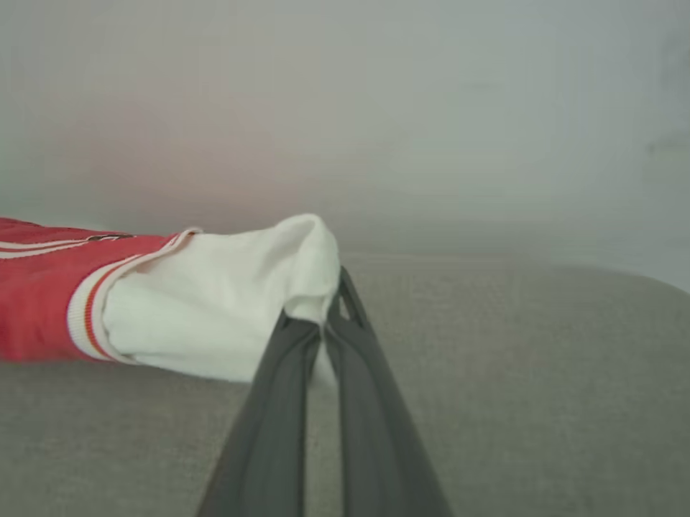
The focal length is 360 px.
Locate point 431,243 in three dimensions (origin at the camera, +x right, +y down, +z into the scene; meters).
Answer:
(0.118, -0.021, 0.492)

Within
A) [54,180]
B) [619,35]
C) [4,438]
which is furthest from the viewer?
[54,180]

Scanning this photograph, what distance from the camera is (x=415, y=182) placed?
416 millimetres

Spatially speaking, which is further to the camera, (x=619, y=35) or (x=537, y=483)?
(x=619, y=35)

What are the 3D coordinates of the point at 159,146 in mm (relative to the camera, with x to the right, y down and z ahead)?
(-215, -130, 389)

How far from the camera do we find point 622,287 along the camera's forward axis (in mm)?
294

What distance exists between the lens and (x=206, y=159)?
40.1 centimetres

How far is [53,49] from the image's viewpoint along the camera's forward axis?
30.6cm

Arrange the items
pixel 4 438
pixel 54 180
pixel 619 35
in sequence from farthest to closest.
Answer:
pixel 54 180 → pixel 619 35 → pixel 4 438

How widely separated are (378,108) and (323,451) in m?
0.30

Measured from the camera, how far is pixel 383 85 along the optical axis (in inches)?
13.04

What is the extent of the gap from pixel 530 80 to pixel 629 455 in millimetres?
299

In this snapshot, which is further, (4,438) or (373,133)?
(373,133)

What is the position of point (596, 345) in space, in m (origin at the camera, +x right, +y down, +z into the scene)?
(0.172, 0.060, 0.249)

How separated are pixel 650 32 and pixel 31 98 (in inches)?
23.41

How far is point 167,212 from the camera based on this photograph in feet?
1.52

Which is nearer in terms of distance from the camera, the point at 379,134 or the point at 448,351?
the point at 448,351

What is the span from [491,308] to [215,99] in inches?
12.65

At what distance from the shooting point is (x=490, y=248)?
0.49m

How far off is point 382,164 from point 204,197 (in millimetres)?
231

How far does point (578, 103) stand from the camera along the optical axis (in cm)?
33.8

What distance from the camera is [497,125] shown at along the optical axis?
0.36 meters

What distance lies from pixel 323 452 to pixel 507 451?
0.332ft
